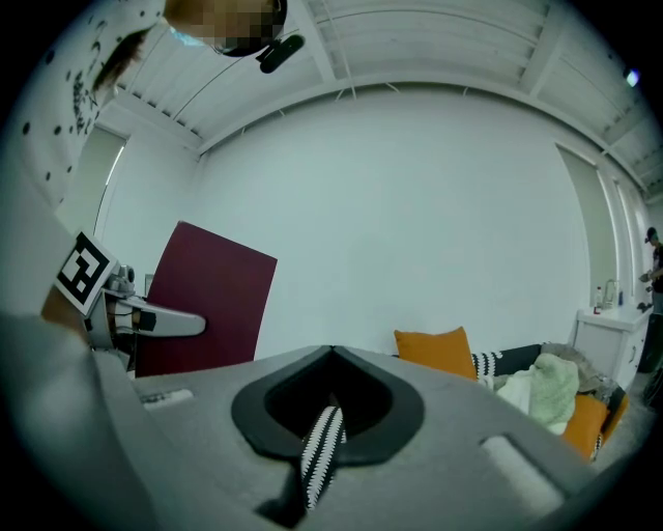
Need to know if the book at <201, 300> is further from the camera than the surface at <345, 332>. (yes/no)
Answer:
No
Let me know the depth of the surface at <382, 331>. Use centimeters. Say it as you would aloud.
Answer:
Seventy-seven centimetres
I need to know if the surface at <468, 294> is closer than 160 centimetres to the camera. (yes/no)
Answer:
Yes
